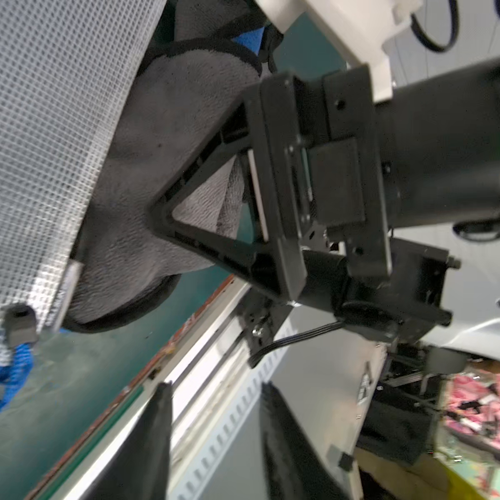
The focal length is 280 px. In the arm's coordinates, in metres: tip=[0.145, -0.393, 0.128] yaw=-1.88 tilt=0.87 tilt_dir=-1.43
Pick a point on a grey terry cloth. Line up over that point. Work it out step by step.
Grey terry cloth: at (191, 82)
Where the gripper would land: (91, 318)
Error right in the image ≈ 0.062 m
Error up in the image ≈ 0.136 m
Image right, in the arm's axes = (cos(yaw), sin(yaw)) = (cos(-1.88), sin(-1.88)) = (-0.304, -0.953)
Image up, in the arm's axes = (-sin(yaw), cos(yaw)) = (0.953, -0.304)
Move = error right * image right + error up * image up = 0.062 * (-0.304, -0.953) + 0.136 * (0.953, -0.304) = (0.111, -0.100) m
Target = tip + move = (0.145, -0.393) + (0.111, -0.100) = (0.256, -0.493) m
Length of the move = sqrt(0.111^2 + (-0.100)^2) = 0.149 m
Already lined up (within 0.02 m)? 0.149 >= 0.02, so no
